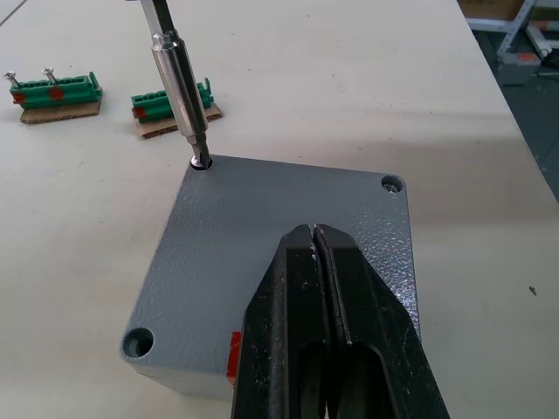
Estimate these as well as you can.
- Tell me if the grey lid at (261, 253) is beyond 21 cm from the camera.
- no
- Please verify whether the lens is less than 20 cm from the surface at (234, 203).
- yes
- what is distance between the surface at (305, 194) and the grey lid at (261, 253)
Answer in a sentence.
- Between the surface at (305, 194) and the grey lid at (261, 253), the distance is 2.6 cm.
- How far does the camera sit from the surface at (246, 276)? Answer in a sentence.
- The distance between the lens and the surface at (246, 276) is 9.4 cm.
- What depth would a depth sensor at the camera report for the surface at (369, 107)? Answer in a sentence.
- In this image, the depth of the surface at (369, 107) is roughly 22.8 cm.
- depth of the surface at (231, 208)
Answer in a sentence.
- The camera is separated from the surface at (231, 208) by 10.7 cm.
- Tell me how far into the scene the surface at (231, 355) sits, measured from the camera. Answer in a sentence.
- From where the picture was taken, the surface at (231, 355) is about 8.4 cm away.
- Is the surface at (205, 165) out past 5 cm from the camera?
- yes
